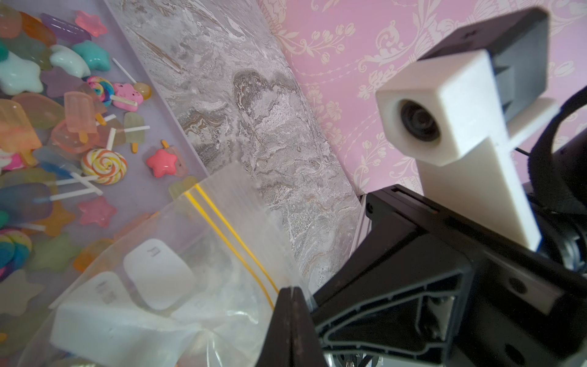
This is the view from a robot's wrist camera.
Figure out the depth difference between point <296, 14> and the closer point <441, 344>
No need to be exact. 406 millimetres
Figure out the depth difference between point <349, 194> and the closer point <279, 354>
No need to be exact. 458 millimetres
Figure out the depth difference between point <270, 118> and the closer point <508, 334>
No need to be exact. 276 millimetres
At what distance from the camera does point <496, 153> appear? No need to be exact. 70 millimetres
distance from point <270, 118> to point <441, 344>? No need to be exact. 332 millimetres
